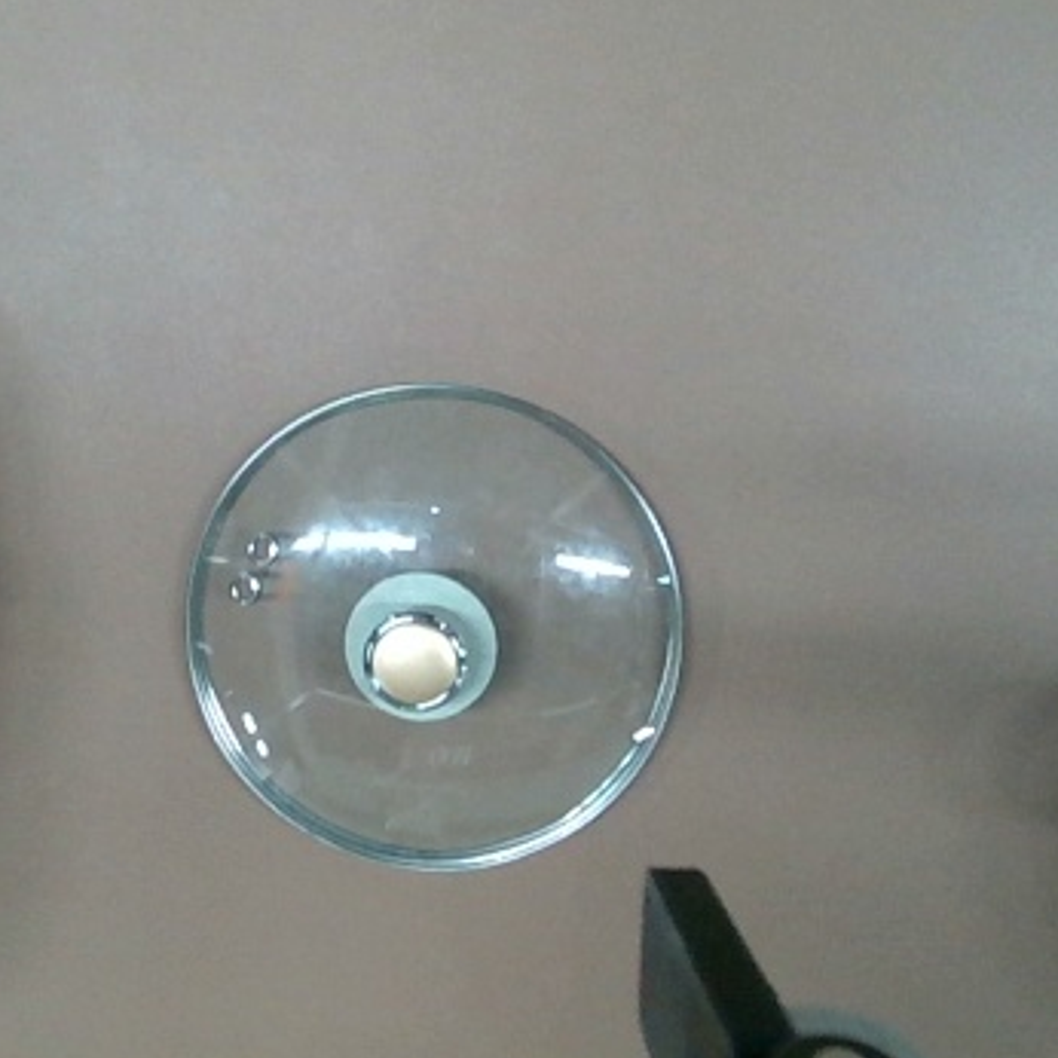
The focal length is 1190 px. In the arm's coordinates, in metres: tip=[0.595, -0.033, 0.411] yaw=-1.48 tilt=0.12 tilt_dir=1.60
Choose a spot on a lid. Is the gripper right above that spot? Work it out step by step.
Lid: pixel (438, 610)
Spot straight below the gripper: (452, 542)
Offset right in the image ~ -0.005 m
Offset up in the image ~ -0.026 m
Image right, in the arm's axes = (cos(yaw), sin(yaw)) = (cos(-1.48), sin(-1.48)) = (0.091, -0.996)
Image up, in the arm's axes = (-sin(yaw), cos(yaw)) = (0.996, 0.091)
Move = offset right * image right + offset up * image up = -0.005 * (0.091, -0.996) + (-0.026) * (0.996, 0.091) = (-0.026, 0.003) m
Goal = tip + move = (0.595, -0.033) + (-0.026, 0.003) = (0.569, -0.030) m
Length of the move = sqrt((-0.026)**2 + 0.003**2) = 0.026 m
Lined up (within 0.02 m)? 0.026 >= 0.02, so no
